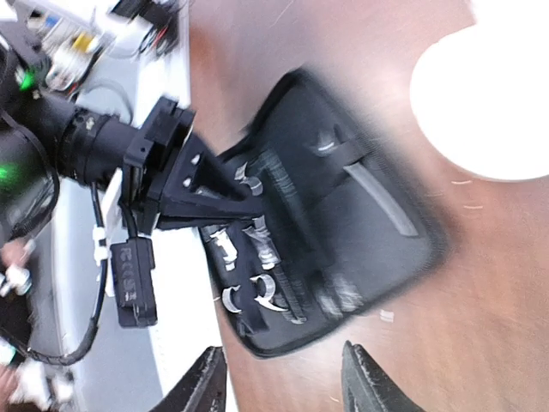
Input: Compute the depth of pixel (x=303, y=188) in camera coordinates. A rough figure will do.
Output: 266 mm
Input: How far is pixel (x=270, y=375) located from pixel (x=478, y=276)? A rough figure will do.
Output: 215 mm
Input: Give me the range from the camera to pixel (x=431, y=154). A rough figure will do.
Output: 222 mm
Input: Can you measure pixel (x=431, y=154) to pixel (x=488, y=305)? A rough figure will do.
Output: 134 mm
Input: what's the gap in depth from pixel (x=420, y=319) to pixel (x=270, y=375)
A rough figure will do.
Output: 56 mm
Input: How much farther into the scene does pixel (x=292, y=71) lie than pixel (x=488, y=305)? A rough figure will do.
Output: 112 mm
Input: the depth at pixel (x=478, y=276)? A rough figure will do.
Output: 187 mm
